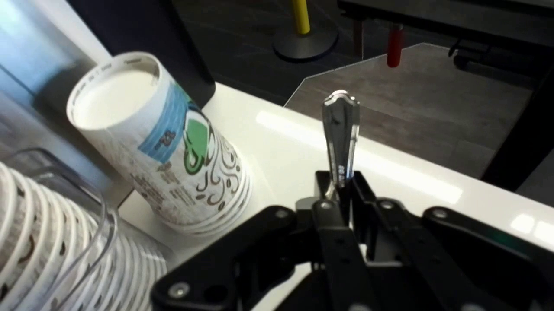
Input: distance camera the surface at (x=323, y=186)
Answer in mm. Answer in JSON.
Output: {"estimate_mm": 149}
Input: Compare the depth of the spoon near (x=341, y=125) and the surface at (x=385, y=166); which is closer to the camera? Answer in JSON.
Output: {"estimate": "spoon near (x=341, y=125)"}
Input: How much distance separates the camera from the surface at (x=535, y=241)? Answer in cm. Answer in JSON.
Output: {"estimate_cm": 22.0}
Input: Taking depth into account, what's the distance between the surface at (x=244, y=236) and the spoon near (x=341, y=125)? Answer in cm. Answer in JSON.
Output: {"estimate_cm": 8.3}
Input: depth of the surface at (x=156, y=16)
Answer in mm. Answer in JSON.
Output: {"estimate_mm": 271}
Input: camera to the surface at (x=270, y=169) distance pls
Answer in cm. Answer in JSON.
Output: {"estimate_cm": 29.5}
